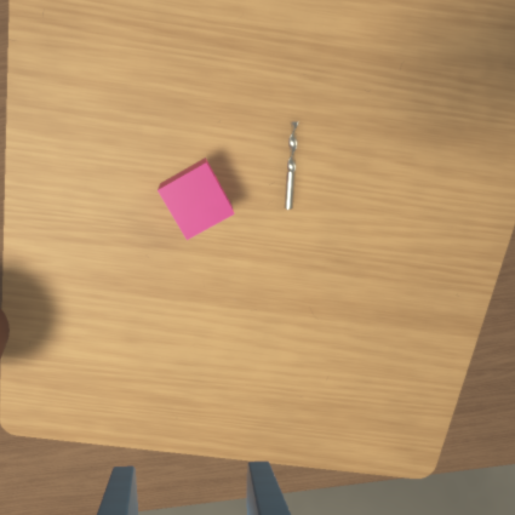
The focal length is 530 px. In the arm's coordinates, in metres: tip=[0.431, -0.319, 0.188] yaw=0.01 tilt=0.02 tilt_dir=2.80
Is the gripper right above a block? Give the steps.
Block: pixel (195, 199)
Spot straight below the gripper: (192, 218)
Error right in the picture ≈ 0.003 m
Error up in the picture ≈ 0.014 m
Picture right, in the arm's axes = (cos(yaw), sin(yaw)) = (cos(0.01), sin(0.01)) = (1.000, 0.010)
Picture up, in the arm's axes = (-sin(yaw), cos(yaw)) = (-0.010, 1.000)
Move = error right · picture right + error up · picture up = 0.003 · (1.000, 0.010) + 0.014 · (-0.010, 1.000) = (0.003, 0.014) m
Goal = tip + move = (0.431, -0.319) + (0.003, 0.014) = (0.434, -0.305) m
Distance to move = √(0.003² + 0.014²) = 0.014 m
Lined up (within 0.02 m)? 0.014 < 0.02, so yes
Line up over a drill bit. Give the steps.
Drill bit: pixel (291, 169)
Spot straight below the gripper: (192, 218)
Error right in the picture ≈ 0.075 m
Error up in the picture ≈ 0.030 m
Picture right, in the arm's axes = (cos(yaw), sin(yaw)) = (cos(0.01), sin(0.01)) = (1.000, 0.010)
Picture up, in the arm's axes = (-sin(yaw), cos(yaw)) = (-0.010, 1.000)
Move = error right · picture right + error up · picture up = 0.075 · (1.000, 0.010) + 0.030 · (-0.010, 1.000) = (0.075, 0.031) m
Goal = tip + move = (0.431, -0.319) + (0.075, 0.031) = (0.506, -0.288) m
Distance to move = √(0.075² + 0.031²) = 0.081 m
Already lined up (within 0.02 m)? 0.081 ≥ 0.02, so no
